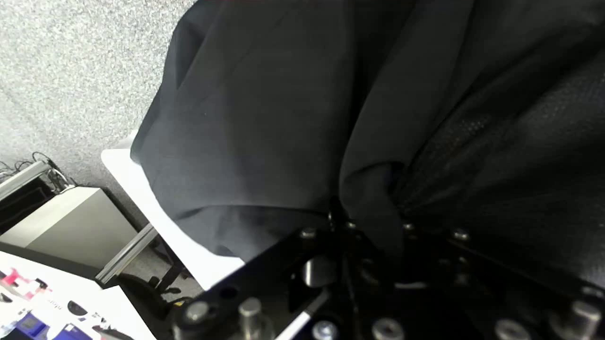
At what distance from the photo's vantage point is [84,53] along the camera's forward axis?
1414 millimetres

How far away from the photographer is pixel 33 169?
2301 mm

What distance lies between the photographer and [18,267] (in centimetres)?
122.4

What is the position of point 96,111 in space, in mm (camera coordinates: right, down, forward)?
(-1035, -298, 1666)

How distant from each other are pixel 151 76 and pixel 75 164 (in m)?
1.267

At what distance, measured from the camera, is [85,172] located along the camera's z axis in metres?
2.175

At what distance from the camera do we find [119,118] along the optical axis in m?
1.617

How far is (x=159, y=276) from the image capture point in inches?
93.60

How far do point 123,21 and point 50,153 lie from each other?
4.996 ft

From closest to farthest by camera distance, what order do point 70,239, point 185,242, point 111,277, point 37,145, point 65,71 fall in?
point 185,242
point 111,277
point 65,71
point 70,239
point 37,145

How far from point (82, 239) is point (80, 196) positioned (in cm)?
28.5

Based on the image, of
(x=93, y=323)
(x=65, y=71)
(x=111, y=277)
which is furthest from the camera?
(x=65, y=71)

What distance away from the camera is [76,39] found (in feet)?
4.530

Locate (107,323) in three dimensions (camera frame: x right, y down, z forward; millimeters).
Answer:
(-652, 527, 1107)

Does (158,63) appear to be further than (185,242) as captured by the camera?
Yes

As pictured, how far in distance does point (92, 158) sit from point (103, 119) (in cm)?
47.4

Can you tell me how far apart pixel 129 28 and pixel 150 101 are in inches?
12.36

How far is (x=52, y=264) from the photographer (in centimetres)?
109.2

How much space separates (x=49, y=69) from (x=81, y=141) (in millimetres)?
473

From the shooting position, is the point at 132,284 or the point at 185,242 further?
the point at 132,284

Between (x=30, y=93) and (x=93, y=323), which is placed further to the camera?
(x=30, y=93)

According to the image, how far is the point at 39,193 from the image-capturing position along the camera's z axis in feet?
7.732

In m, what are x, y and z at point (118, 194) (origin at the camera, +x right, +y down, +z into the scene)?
(-1.207, 0.171, 2.185)
